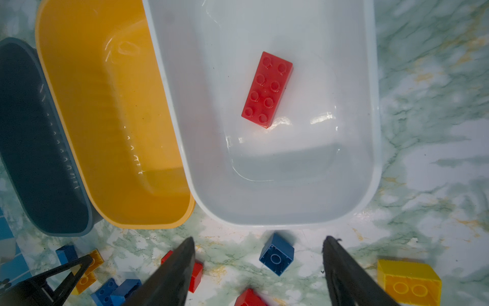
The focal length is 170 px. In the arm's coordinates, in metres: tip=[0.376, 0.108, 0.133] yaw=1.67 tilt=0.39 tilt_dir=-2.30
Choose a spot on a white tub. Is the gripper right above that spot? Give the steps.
White tub: pixel (296, 173)
Going straight down, the gripper lands at: (281, 175)
Gap right in the picture ≈ 0.016 m
Gap up in the picture ≈ 0.003 m
Picture right, in the arm's axes = (cos(yaw), sin(yaw)) = (cos(1.67), sin(1.67)) = (-0.099, 0.995)
Picture up, in the arm's axes = (-sin(yaw), cos(yaw)) = (-0.995, -0.099)
Move = gap right × picture right + gap up × picture up = 0.016 × (-0.099, 0.995) + 0.003 × (-0.995, -0.099) = (-0.005, 0.016) m
Goal = tip + move = (0.376, 0.108) + (-0.005, 0.016) = (0.371, 0.124) m
Length of the move = √((-0.005)² + 0.016²) = 0.017 m
Lined up (within 0.02 m)? 0.017 < 0.02, so yes
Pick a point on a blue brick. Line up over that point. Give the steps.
Blue brick: pixel (277, 252)
Going straight down, the gripper lands at: (281, 175)
Gap right in the picture ≈ -0.002 m
Gap up in the picture ≈ -0.089 m
Picture right, in the arm's axes = (cos(yaw), sin(yaw)) = (cos(1.67), sin(1.67)) = (-0.099, 0.995)
Picture up, in the arm's axes = (-sin(yaw), cos(yaw)) = (-0.995, -0.099)
Move = gap right × picture right + gap up × picture up = -0.002 × (-0.099, 0.995) + (-0.089) × (-0.995, -0.099) = (0.089, 0.007) m
Goal = tip + move = (0.376, 0.108) + (0.089, 0.007) = (0.465, 0.115) m
Length of the move = √(0.089² + 0.007²) = 0.089 m
Lined up already (within 0.02 m)? 0.089 ≥ 0.02, so no
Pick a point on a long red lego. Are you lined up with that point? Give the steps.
Long red lego: pixel (274, 70)
Going straight down, the gripper lands at: (281, 175)
Gap right in the picture ≈ -0.007 m
Gap up in the picture ≈ 0.107 m
Picture right, in the arm's axes = (cos(yaw), sin(yaw)) = (cos(1.67), sin(1.67)) = (-0.099, 0.995)
Picture up, in the arm's axes = (-sin(yaw), cos(yaw)) = (-0.995, -0.099)
Move = gap right × picture right + gap up × picture up = -0.007 × (-0.099, 0.995) + 0.107 × (-0.995, -0.099) = (-0.106, -0.018) m
Goal = tip + move = (0.376, 0.108) + (-0.106, -0.018) = (0.270, 0.090) m
Length of the move = √((-0.106)² + (-0.018)²) = 0.108 m
Lined up (within 0.02 m)? 0.108 ≥ 0.02, so no
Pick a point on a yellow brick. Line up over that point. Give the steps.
Yellow brick: pixel (410, 281)
Going straight down, the gripper lands at: (281, 175)
Gap right in the picture ≈ 0.135 m
Gap up in the picture ≈ -0.091 m
Picture right, in the arm's axes = (cos(yaw), sin(yaw)) = (cos(1.67), sin(1.67)) = (-0.099, 0.995)
Picture up, in the arm's axes = (-sin(yaw), cos(yaw)) = (-0.995, -0.099)
Move = gap right × picture right + gap up × picture up = 0.135 × (-0.099, 0.995) + (-0.091) × (-0.995, -0.099) = (0.077, 0.143) m
Goal = tip + move = (0.376, 0.108) + (0.077, 0.143) = (0.453, 0.251) m
Length of the move = √(0.077² + 0.143²) = 0.162 m
Lined up already (within 0.02 m)? 0.162 ≥ 0.02, so no
